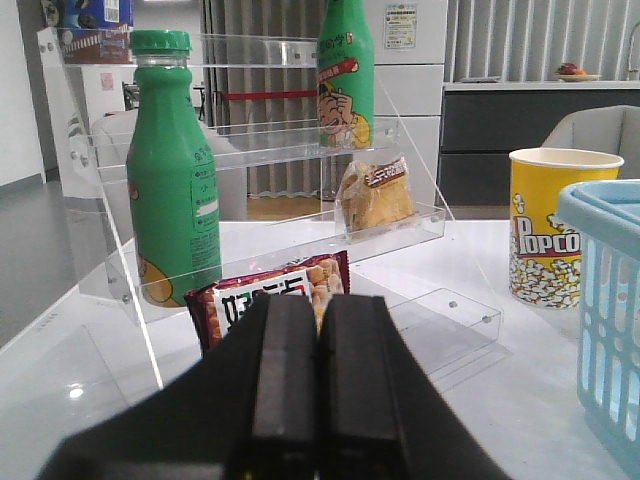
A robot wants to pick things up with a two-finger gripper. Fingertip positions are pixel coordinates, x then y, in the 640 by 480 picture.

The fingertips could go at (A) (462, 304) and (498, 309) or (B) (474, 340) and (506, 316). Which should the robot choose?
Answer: B

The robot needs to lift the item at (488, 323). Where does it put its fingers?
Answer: [[470, 324], [509, 331]]

